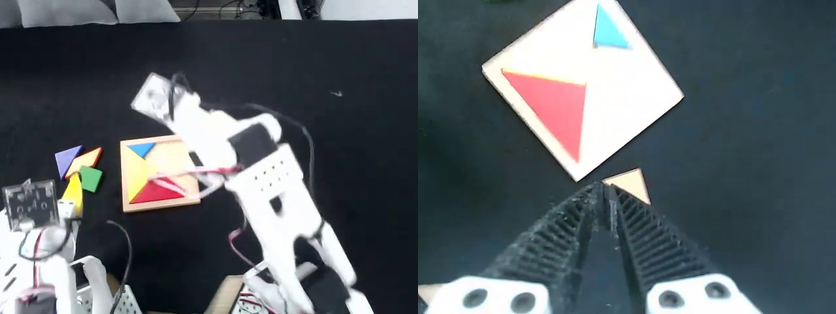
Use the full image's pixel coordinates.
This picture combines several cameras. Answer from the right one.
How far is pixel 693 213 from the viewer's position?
11.39 inches

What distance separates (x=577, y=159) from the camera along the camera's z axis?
0.840 feet

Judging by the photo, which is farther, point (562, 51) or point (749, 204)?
point (749, 204)

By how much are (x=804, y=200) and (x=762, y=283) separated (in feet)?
0.318

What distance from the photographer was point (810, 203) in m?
0.310

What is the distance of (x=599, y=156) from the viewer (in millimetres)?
260

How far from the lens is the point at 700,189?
28.8 centimetres

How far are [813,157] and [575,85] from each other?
249 mm

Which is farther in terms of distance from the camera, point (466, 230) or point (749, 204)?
point (749, 204)

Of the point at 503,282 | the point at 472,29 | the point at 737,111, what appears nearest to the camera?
the point at 503,282

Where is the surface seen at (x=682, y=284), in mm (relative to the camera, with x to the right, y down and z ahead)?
(15, 34, 77)

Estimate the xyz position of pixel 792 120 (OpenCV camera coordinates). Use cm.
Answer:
(16.8, -3.2, 29.6)

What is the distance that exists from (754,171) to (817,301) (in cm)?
17.0

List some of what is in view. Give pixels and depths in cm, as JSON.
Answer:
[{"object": "tray", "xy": [627, 85], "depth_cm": 26.1}]

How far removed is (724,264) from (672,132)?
0.146m

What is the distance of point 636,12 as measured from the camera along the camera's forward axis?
0.855 ft

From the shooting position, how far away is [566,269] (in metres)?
0.085

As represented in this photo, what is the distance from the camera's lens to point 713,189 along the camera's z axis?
0.291 m
